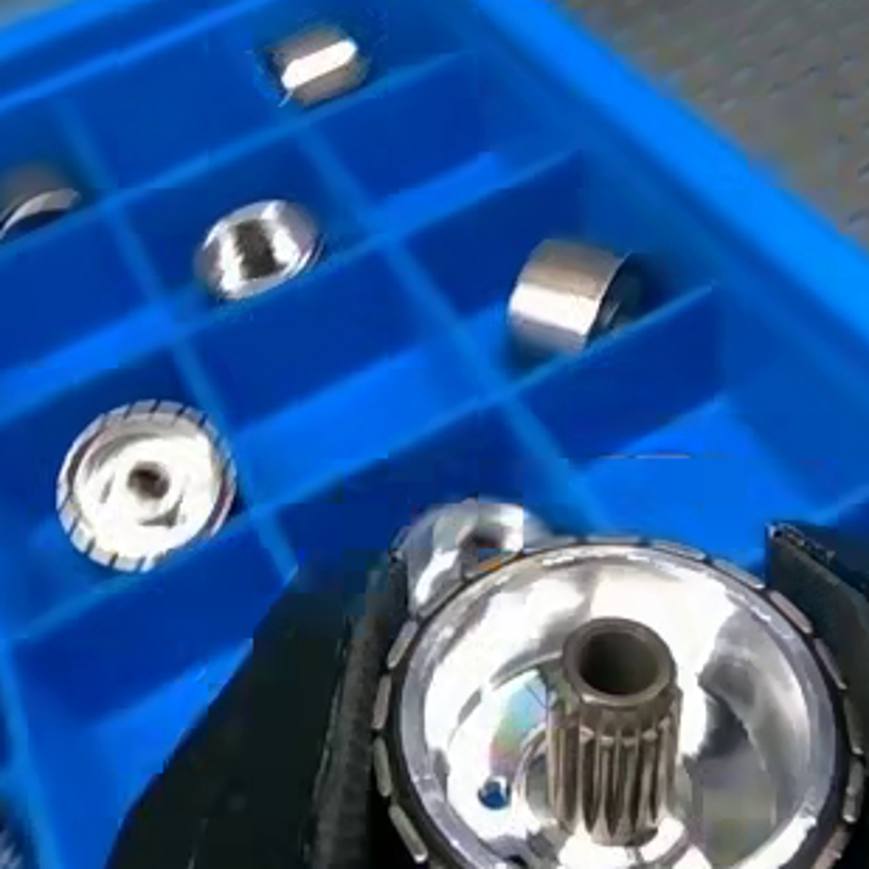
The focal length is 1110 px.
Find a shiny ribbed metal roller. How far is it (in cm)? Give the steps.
Position in the image: (620, 749)
Endpoints: (420, 862), (853, 729)
Size in the image = √((853 − 420)² + (862 − 729)²) = 453 px
True size ≈ 3.1 cm
Distance = focal length × true size ÷ size in the image = 1110 × 3.1 ÷ 453 = 7.6 cm
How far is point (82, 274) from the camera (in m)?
0.267
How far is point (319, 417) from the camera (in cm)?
25.8
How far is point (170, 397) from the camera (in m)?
0.240
